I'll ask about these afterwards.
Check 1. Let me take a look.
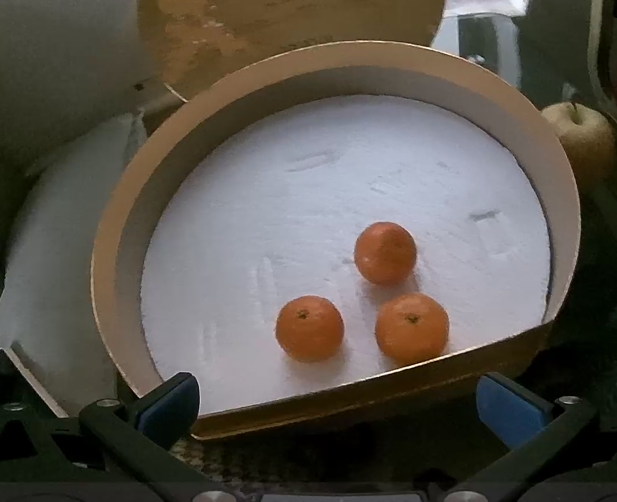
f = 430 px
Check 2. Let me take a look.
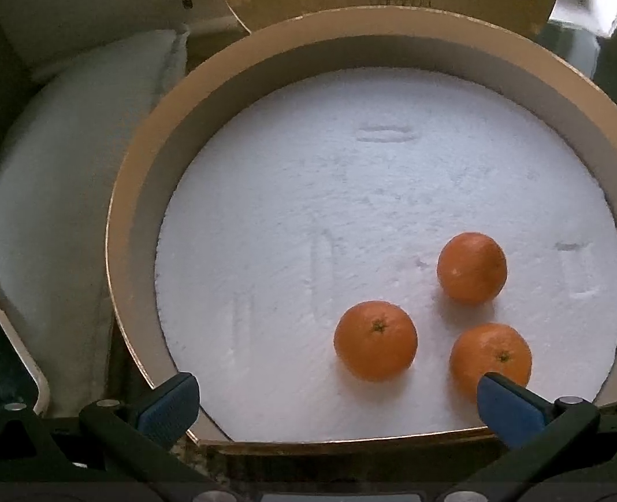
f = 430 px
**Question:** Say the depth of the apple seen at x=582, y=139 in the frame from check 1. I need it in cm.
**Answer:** Approx. 28.2 cm

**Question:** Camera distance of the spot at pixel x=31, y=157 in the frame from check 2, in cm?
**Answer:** Approx. 37.3 cm

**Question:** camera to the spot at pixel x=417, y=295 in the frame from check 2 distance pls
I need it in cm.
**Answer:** Approx. 26.1 cm

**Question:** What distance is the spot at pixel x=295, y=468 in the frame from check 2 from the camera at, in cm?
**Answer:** Approx. 23.0 cm

